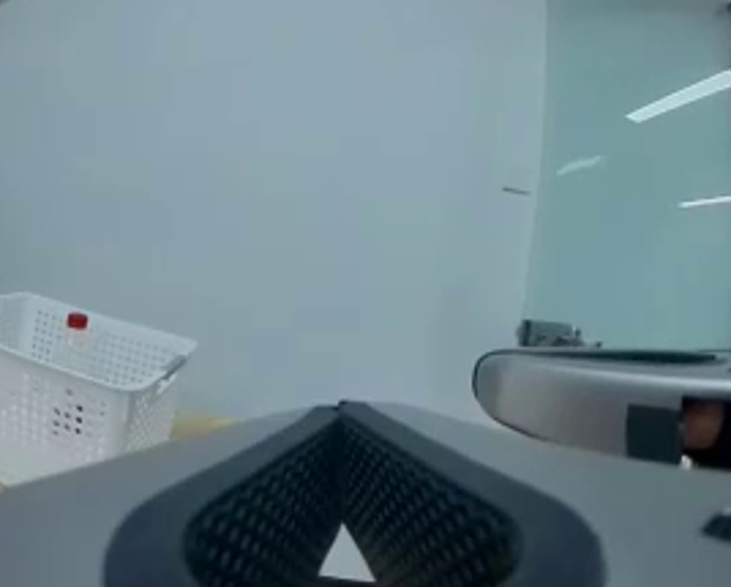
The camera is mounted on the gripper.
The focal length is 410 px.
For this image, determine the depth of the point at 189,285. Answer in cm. Maybe 116.5 cm.
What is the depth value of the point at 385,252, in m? Roughly 1.201 m.
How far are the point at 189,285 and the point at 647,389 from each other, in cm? 121.5 cm
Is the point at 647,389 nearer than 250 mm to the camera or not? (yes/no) yes
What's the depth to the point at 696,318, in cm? Depth: 128.3 cm.
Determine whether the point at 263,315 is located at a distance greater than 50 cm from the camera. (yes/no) yes
